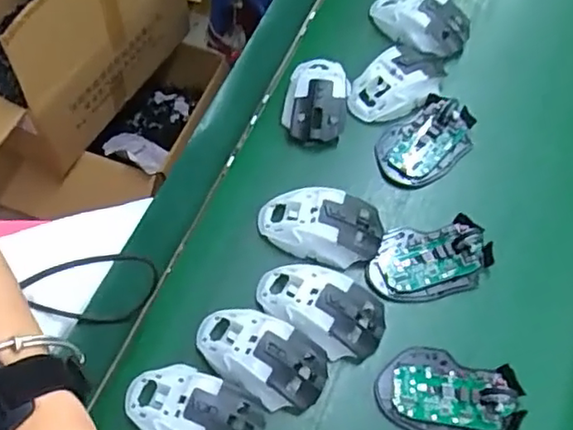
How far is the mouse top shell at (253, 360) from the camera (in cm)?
51.5
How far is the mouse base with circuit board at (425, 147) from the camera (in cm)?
62.3
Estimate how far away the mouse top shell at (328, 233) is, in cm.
57.0
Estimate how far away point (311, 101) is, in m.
0.63
